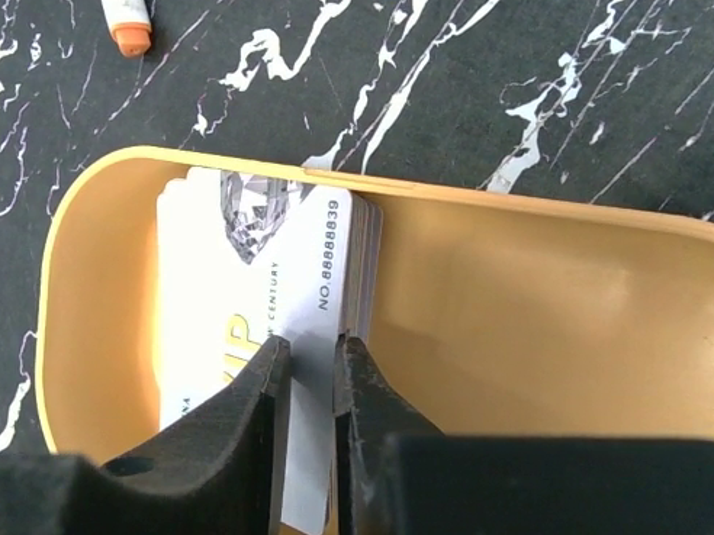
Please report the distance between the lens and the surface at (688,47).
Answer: Roughly 0.135 meters
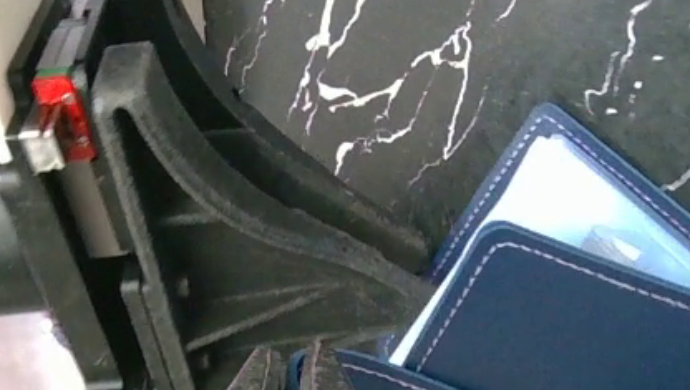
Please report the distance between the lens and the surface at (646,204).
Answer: Roughly 0.182 meters
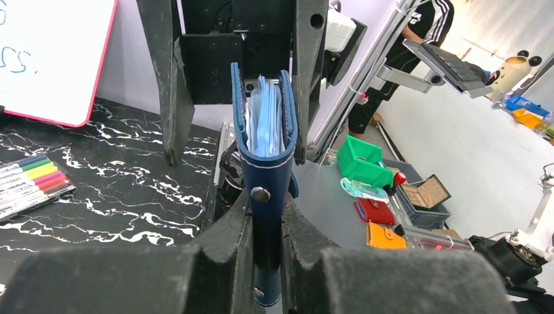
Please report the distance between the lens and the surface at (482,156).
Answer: Roughly 2.188 meters
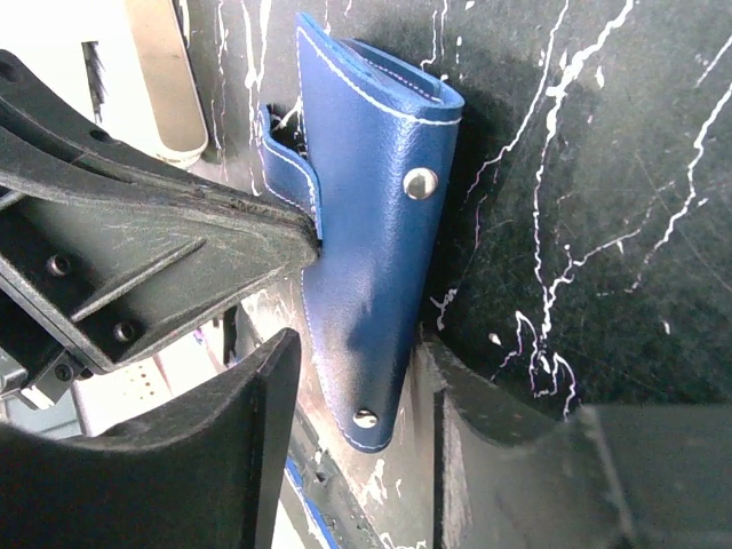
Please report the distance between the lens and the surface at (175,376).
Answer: Roughly 0.626 meters
